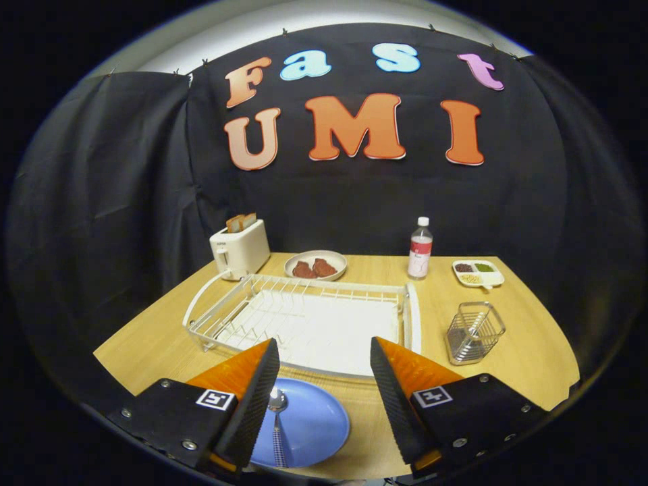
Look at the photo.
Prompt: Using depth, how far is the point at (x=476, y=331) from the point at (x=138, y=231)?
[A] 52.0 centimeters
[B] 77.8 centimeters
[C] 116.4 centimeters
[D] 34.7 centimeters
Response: C

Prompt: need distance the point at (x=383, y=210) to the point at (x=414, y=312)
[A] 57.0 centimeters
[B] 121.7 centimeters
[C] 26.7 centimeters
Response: A

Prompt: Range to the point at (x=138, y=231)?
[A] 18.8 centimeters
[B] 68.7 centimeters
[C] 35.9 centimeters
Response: B

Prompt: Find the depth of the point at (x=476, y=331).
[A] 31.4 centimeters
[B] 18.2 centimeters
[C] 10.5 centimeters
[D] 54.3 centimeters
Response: A

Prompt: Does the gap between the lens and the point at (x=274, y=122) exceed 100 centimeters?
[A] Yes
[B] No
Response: B

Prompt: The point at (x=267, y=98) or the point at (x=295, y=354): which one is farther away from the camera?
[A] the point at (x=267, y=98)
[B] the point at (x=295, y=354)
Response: A

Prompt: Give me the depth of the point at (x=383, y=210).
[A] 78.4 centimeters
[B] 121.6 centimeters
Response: A

